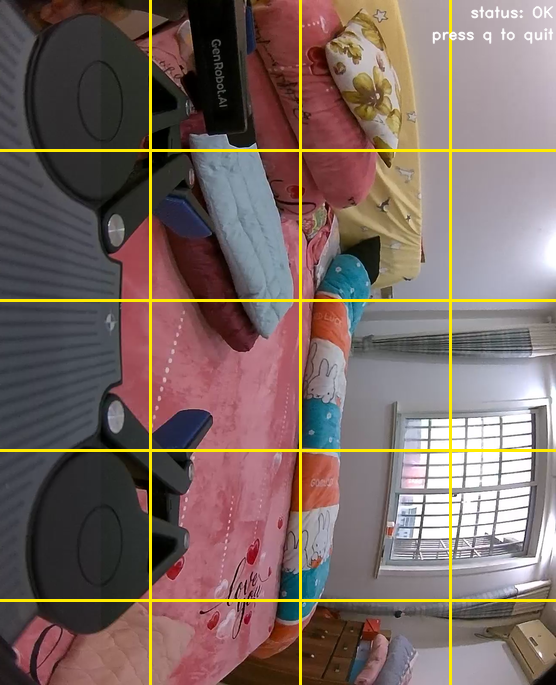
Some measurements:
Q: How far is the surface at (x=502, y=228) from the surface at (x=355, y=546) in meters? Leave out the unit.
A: 2.43
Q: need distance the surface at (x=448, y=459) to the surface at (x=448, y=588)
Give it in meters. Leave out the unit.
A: 1.08
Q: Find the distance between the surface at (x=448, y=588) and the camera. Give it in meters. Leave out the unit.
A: 1.57
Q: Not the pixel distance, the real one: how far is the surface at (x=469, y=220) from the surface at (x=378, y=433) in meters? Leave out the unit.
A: 1.68
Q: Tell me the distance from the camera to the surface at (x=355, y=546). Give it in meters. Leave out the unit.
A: 1.97
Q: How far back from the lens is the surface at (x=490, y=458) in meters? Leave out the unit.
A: 2.04
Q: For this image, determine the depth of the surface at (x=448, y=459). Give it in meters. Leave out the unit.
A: 2.17
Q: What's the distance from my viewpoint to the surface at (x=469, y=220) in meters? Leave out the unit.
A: 1.58
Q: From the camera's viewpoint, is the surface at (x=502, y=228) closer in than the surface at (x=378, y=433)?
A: yes
